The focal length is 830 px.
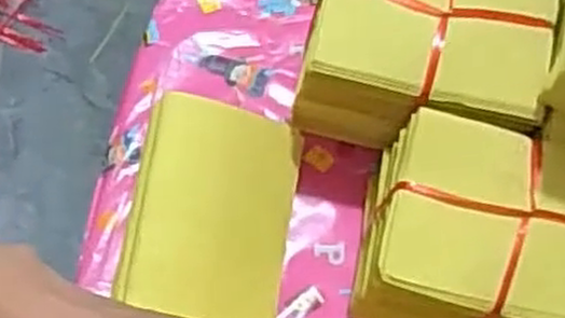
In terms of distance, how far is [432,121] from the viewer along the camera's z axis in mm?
559

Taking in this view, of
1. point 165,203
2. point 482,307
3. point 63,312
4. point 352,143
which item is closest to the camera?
point 63,312

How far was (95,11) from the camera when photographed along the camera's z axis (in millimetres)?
1540

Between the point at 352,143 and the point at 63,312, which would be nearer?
the point at 63,312

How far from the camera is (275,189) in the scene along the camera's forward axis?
611 millimetres

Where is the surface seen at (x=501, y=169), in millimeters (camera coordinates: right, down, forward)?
(142, 8, 558)

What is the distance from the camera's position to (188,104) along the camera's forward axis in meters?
0.599

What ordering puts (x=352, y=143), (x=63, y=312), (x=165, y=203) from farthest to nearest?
(x=352, y=143), (x=165, y=203), (x=63, y=312)

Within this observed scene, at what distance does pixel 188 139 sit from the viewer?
0.599 meters

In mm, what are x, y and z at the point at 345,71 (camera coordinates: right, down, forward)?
(41, -58, 567)

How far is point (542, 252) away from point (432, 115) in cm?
11.1

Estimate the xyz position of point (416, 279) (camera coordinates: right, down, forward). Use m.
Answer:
(0.083, 0.076, 0.528)

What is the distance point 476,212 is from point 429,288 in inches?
2.30

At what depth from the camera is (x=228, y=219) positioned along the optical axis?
59.5 cm

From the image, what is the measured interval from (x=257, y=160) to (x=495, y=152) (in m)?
0.165

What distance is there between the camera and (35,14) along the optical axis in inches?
60.13

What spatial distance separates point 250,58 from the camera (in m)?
0.701

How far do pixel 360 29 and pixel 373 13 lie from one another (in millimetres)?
15

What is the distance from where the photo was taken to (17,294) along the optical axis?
1.230ft

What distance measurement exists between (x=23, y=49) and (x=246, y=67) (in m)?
0.912

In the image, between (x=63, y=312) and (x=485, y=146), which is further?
(x=485, y=146)

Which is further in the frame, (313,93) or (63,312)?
(313,93)

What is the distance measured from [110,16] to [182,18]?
875 mm
